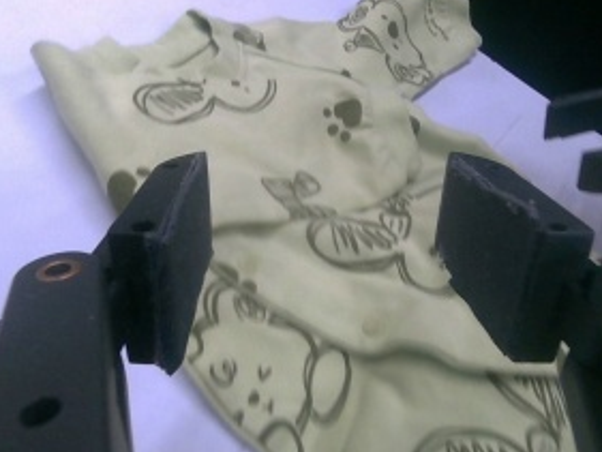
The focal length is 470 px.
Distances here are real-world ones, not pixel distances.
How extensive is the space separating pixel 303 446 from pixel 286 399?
0.02m

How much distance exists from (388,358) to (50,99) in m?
0.20

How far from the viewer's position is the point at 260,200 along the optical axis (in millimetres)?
217

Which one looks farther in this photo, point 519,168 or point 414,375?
point 519,168

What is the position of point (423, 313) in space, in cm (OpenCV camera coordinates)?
(4.9, 3.6, 18.8)

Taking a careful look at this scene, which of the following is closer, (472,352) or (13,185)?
(472,352)

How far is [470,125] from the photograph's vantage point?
35.0cm

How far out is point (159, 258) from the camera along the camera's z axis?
0.261 ft

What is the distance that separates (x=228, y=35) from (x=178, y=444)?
0.798ft

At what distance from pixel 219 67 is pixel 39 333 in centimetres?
23.2

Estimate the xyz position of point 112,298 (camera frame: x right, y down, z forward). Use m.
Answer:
(-0.032, 0.012, 0.079)

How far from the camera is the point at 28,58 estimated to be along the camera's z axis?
24.3 cm

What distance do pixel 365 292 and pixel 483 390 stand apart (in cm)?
6.3

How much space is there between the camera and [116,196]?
0.19 metres

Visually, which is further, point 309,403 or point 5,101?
point 5,101

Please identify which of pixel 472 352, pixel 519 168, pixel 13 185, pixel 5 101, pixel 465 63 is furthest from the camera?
pixel 465 63

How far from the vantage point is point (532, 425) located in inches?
6.12

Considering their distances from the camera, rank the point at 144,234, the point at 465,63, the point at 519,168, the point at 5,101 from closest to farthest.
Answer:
the point at 144,234 → the point at 5,101 → the point at 519,168 → the point at 465,63

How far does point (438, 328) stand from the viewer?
7.15 inches

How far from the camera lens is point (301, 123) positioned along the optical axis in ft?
0.85

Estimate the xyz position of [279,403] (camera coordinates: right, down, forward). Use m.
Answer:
(-0.008, 0.067, 0.174)

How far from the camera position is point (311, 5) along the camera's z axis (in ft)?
1.25

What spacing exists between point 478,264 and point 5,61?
252 mm
